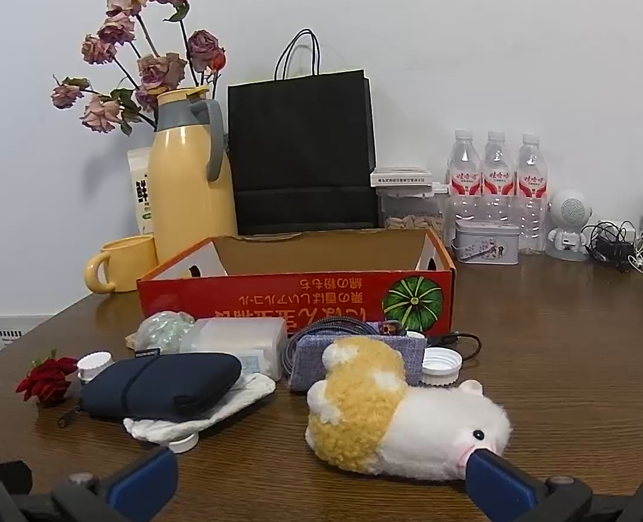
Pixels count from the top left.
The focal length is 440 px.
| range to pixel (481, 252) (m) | 0.703 |
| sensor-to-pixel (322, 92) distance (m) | 0.723 |
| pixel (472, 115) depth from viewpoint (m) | 0.782 |
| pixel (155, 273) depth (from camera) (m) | 0.486 |
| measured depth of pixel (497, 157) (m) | 0.767 |
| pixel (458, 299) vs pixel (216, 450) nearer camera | pixel (216, 450) |
